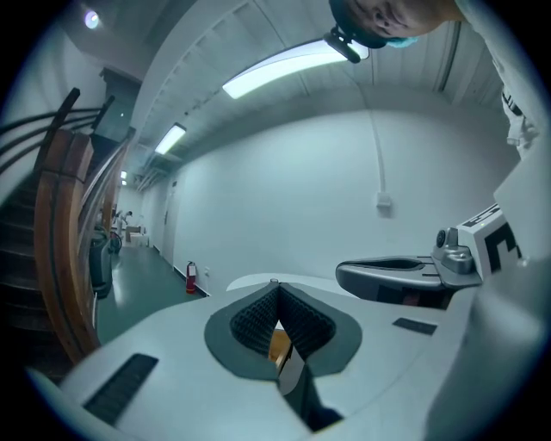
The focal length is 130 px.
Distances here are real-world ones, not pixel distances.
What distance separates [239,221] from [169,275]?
1.822m

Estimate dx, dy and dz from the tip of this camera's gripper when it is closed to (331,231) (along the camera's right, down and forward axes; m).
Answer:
(0.387, 0.031, 0.786)

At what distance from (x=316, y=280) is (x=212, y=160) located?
2053 mm

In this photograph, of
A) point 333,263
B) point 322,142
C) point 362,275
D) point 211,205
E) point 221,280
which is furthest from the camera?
point 211,205

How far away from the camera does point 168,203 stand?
2498mm

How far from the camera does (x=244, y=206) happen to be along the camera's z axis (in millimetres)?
1308

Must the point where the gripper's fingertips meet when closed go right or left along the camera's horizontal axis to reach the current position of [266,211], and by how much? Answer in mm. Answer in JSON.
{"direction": "left", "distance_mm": 105}

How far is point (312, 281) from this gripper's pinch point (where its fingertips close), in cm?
82.9

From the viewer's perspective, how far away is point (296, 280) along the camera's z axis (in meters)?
0.826

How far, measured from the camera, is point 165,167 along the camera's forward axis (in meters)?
2.748

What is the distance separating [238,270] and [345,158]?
1411 millimetres

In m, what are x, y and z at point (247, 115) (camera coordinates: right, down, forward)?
(-0.423, -1.484, 1.545)

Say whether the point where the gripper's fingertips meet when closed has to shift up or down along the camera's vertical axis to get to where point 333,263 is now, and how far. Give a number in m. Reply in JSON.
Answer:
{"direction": "down", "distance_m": 0.258}

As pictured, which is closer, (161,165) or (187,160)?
(187,160)

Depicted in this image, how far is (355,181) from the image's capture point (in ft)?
2.808

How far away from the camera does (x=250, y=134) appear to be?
1.453 meters

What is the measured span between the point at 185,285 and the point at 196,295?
0.355 metres

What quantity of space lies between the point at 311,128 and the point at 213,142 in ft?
5.382

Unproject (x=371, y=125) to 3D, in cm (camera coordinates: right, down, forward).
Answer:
(79.9, -80.0, 81.3)

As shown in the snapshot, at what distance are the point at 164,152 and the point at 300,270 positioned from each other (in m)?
2.942

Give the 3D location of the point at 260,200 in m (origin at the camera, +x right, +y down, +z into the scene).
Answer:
(-0.159, -0.185, 1.224)

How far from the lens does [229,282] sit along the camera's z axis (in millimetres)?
1284

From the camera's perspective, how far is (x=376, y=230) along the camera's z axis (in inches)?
29.70

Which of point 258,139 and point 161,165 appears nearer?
point 258,139

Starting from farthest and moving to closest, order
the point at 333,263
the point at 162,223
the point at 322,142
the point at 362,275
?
the point at 162,223
the point at 322,142
the point at 333,263
the point at 362,275

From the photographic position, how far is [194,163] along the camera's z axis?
209.4 cm

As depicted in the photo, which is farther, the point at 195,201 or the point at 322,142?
the point at 195,201
